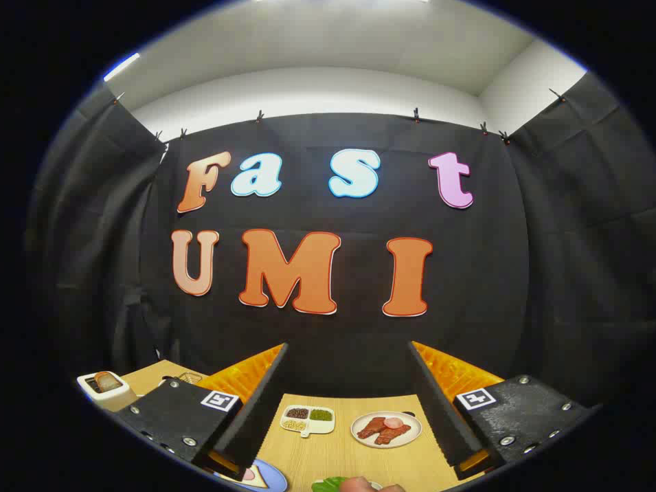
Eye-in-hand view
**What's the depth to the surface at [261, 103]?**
1101 millimeters

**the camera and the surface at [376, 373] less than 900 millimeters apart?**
Yes

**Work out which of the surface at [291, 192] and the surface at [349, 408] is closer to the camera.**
The surface at [349, 408]

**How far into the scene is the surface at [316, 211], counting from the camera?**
831 millimeters

